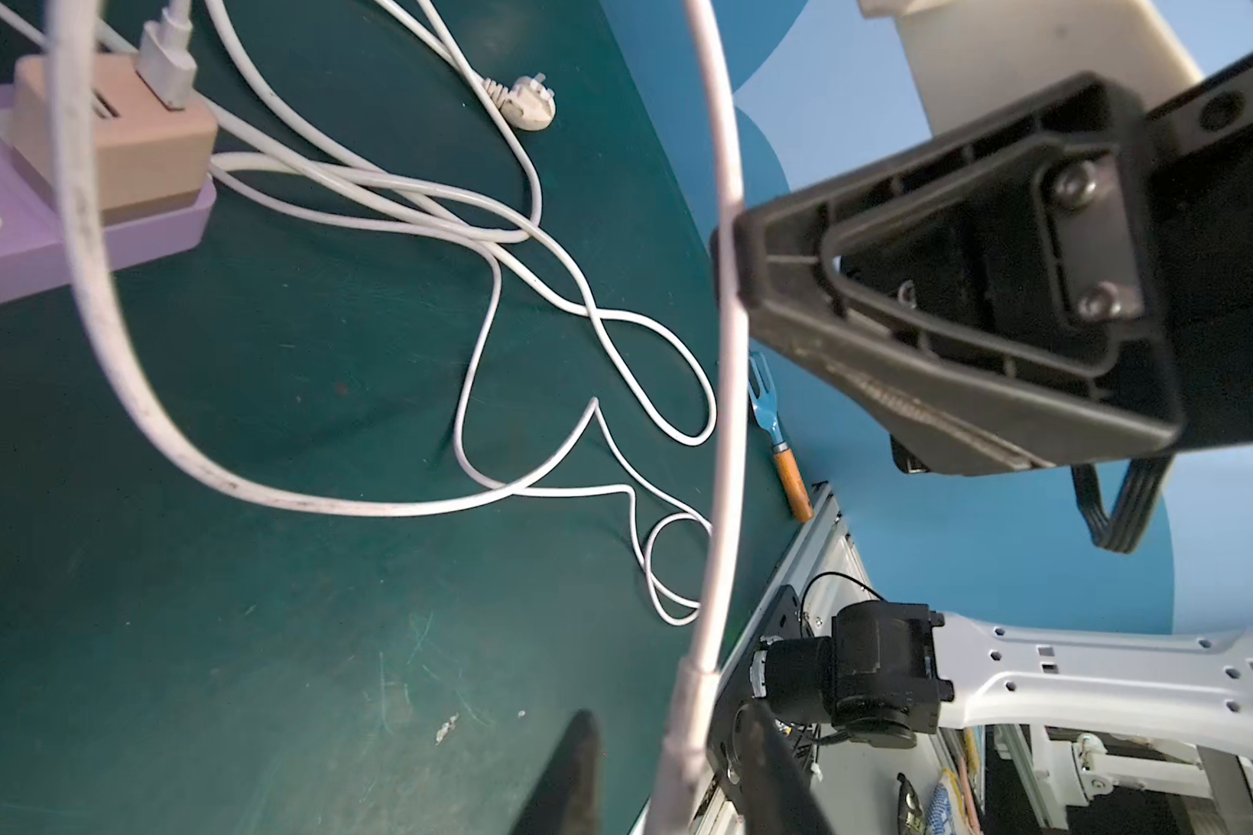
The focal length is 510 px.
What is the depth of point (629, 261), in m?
0.47
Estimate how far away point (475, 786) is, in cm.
24.5
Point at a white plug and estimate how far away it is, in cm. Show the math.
Pixel: (524, 102)
Opposite edges: (497, 106), (554, 100)
Size in the image = √((554 - 497)² + (106 - 100)²) = 57 px
True size ≈ 4.4 cm
Depth = focal length · true size / size in the image = 510 · 4.4 / 57 = 39.4 cm
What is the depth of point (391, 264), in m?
0.29
